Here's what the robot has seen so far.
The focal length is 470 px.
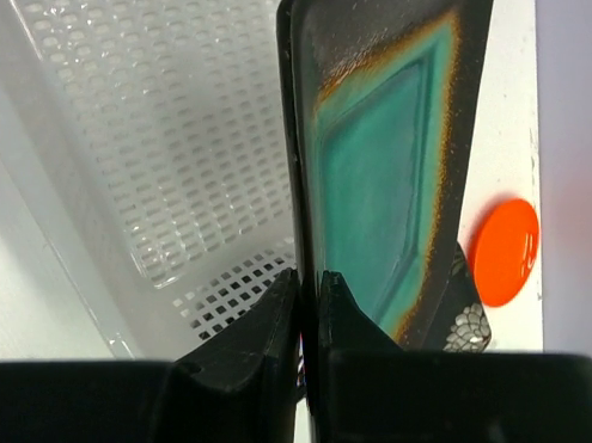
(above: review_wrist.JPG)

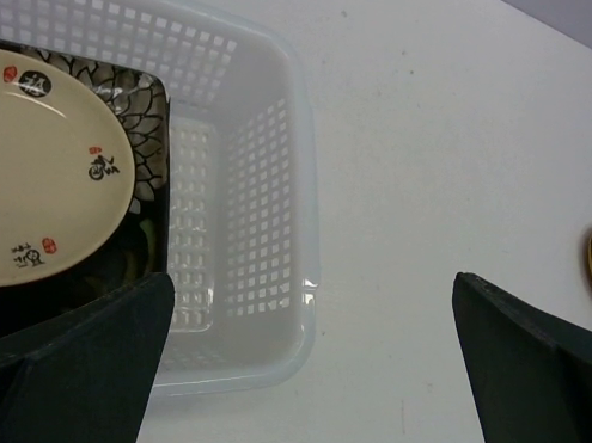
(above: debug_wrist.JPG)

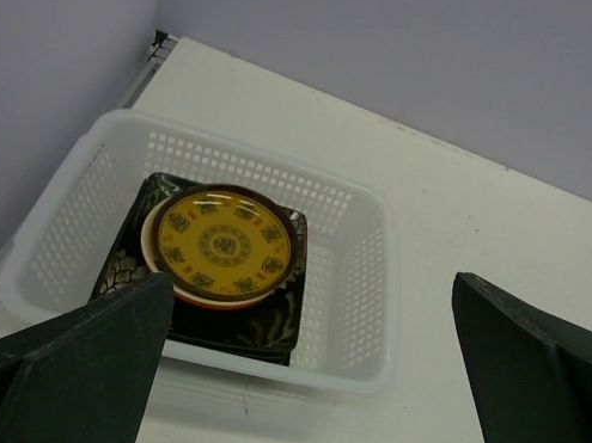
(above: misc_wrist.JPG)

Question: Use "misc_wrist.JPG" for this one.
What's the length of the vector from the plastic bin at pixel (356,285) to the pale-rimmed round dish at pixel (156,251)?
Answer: approx. 0.22 meters

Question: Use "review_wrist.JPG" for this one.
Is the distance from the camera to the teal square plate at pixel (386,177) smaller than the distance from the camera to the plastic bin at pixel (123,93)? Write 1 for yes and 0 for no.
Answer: 1

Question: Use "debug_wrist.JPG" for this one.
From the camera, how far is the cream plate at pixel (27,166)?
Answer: approx. 0.29 meters

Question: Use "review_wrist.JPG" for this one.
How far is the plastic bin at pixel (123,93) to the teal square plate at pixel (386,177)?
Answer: approx. 0.20 meters

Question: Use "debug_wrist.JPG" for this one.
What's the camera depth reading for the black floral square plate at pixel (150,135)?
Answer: approx. 0.33 meters

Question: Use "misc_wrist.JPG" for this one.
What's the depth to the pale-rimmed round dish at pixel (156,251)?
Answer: approx. 0.44 meters

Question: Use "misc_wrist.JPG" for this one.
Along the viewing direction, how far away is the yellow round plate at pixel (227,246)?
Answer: approx. 0.48 meters

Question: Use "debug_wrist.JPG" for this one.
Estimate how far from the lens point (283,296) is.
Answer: approx. 0.32 meters

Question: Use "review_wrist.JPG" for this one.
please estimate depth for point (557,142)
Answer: approx. 0.57 meters

